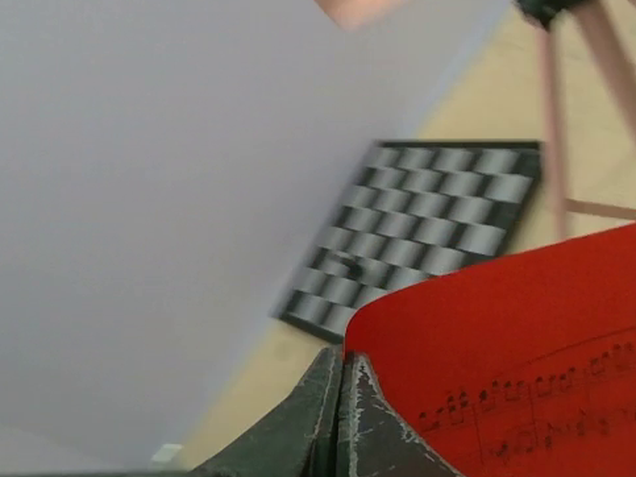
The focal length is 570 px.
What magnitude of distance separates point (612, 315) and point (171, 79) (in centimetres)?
66.7

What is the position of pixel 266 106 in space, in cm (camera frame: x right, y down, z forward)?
(-6.7, -17.9, 79.2)

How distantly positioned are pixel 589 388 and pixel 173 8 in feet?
2.234

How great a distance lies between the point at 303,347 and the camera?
770 millimetres

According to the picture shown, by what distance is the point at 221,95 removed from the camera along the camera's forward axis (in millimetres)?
761

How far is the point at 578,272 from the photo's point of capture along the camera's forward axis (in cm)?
15.9

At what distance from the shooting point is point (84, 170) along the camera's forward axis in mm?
717

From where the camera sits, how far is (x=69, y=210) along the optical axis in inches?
28.41

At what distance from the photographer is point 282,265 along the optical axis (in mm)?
871

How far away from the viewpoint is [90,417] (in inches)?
31.95

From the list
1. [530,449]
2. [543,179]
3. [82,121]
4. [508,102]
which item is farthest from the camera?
[508,102]

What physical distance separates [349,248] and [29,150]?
0.401m

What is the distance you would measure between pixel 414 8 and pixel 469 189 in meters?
0.324

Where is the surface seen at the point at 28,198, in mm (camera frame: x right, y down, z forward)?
(-335, -46, 697)

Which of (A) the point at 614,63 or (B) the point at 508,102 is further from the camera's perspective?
(B) the point at 508,102

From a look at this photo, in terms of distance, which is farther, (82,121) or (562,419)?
(82,121)

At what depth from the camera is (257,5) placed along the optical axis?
749 mm

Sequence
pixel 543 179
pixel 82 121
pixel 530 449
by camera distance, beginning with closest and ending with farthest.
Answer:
pixel 530 449 < pixel 543 179 < pixel 82 121

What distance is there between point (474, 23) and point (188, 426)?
771 mm

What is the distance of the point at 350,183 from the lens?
0.870 m

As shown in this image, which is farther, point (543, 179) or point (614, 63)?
point (543, 179)

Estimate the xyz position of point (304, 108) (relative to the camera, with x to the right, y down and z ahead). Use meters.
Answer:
(-0.016, -0.183, 0.818)

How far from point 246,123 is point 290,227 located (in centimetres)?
16.6
